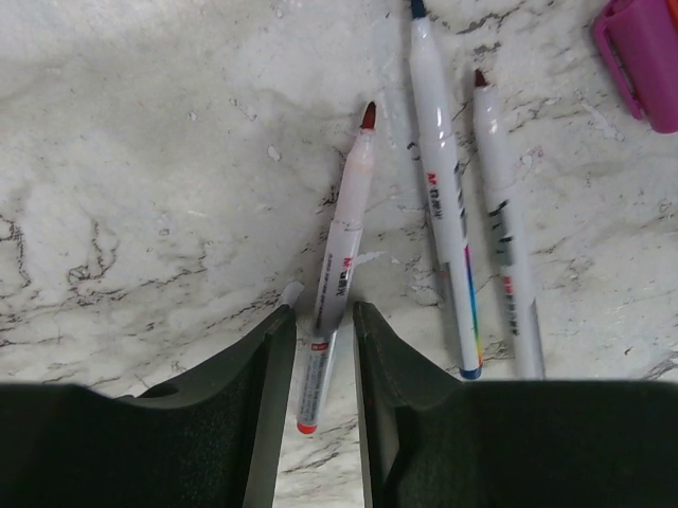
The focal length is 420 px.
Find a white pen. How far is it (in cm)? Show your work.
Position in the image: (498, 161)
Edges: (491, 227), (523, 222)
Size in pixels = √((523 - 491)² + (227 - 222)²) = 32 px
Actual size ≈ 1.0 cm
Distance = focal length · actual size / size in pixels = 420 · 1.0 / 32 = 13.1 cm
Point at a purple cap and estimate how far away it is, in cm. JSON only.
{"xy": [631, 26], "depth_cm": 9.9}
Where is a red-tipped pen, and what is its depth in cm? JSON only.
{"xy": [371, 113], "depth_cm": 11.2}
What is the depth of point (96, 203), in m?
0.122
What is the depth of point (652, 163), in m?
0.129
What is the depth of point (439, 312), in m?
0.156
